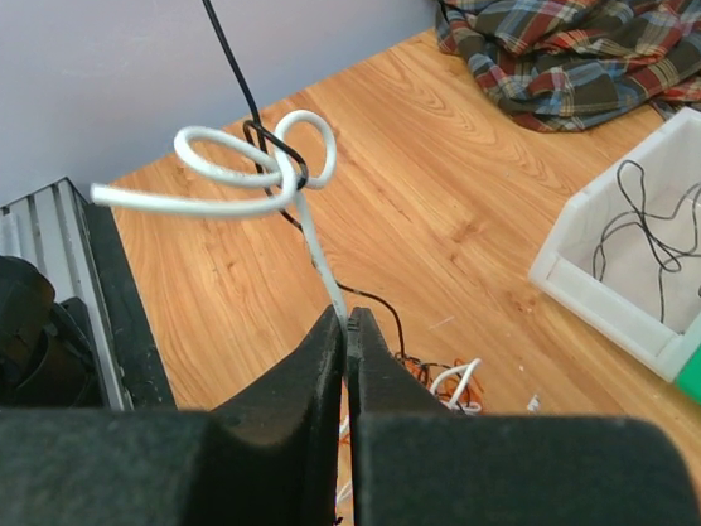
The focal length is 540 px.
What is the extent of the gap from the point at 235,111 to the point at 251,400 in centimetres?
67.9

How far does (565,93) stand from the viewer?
54.1 centimetres

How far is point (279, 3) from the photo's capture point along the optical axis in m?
0.648

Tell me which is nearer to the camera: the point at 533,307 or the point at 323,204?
the point at 533,307

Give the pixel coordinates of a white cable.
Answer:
(313,241)

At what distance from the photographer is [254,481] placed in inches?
1.81

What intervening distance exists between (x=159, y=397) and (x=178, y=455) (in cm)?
45.5

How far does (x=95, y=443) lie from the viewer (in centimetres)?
3.3

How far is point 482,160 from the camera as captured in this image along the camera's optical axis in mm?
536

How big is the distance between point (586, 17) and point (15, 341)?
617 mm

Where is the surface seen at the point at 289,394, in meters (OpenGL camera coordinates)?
(-0.010, -0.021, -0.087)

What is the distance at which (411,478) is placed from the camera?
0.031 metres

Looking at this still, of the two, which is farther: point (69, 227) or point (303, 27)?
point (303, 27)

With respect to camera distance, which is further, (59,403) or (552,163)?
(552,163)

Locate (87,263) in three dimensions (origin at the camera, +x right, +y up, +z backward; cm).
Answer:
(-26.9, 0.1, -56.5)

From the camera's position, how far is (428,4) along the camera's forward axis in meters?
0.739

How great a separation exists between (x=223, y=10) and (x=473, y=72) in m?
0.296

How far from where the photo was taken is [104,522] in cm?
3.0
